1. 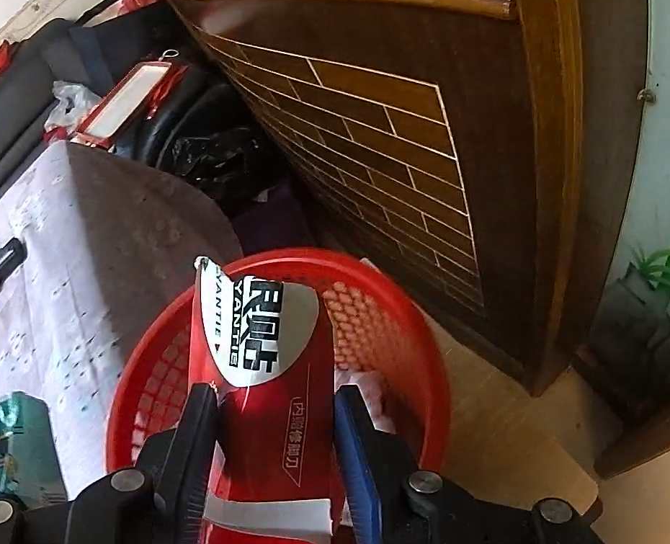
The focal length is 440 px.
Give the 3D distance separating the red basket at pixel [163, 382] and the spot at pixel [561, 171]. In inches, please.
13.9
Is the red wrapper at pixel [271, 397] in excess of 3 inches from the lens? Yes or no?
yes
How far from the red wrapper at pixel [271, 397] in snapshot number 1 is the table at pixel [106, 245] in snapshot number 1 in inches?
17.2
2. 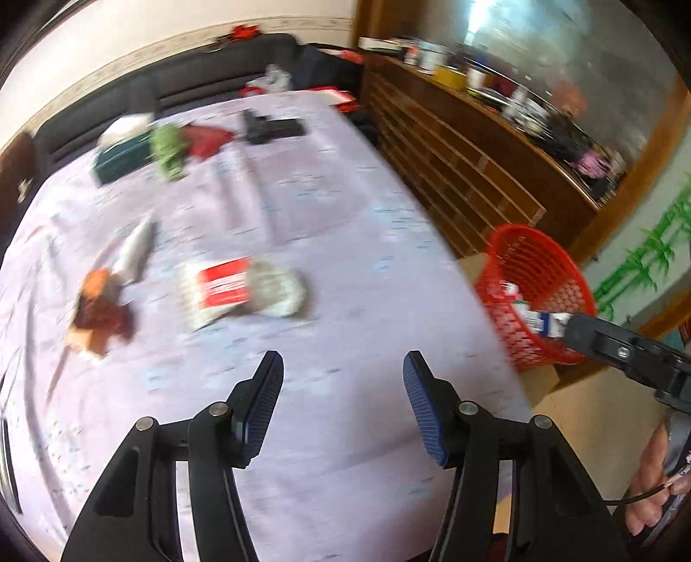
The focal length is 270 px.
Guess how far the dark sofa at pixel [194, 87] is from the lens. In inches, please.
35.4
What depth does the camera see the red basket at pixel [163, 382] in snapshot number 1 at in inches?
10.8
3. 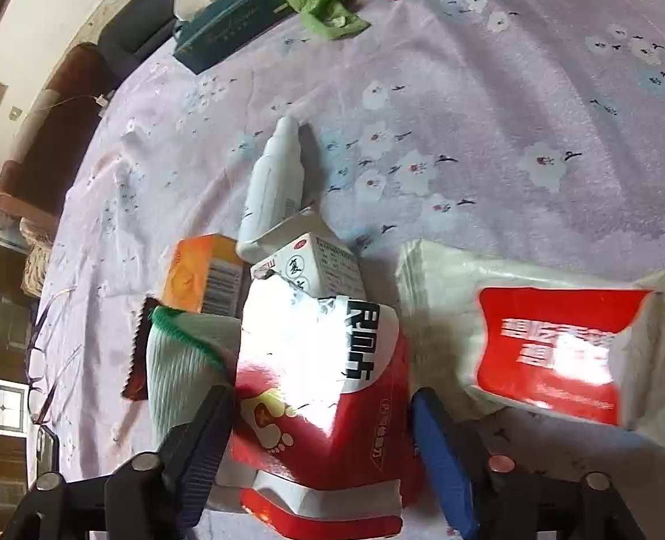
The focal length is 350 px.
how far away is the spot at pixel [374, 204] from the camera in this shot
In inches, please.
6.8
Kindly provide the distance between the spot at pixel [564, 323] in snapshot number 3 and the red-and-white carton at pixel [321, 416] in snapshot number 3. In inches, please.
3.0
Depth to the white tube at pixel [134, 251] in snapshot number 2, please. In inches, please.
9.4
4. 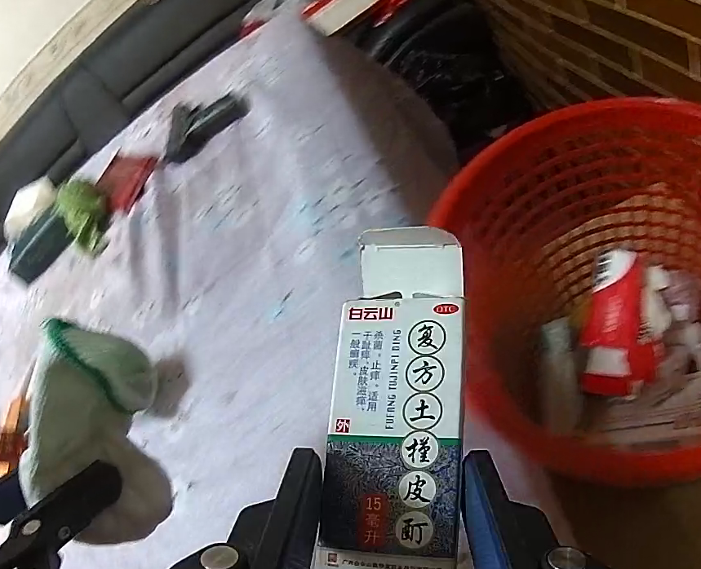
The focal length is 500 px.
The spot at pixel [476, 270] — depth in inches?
10.1
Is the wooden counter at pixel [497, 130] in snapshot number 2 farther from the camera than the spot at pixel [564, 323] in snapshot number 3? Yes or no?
yes
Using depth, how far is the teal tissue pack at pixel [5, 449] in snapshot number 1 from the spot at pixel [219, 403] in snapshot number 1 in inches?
4.1
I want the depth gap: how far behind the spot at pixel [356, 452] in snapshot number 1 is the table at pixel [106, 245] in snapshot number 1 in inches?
14.7
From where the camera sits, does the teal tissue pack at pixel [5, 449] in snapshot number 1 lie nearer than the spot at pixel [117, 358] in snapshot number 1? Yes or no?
yes
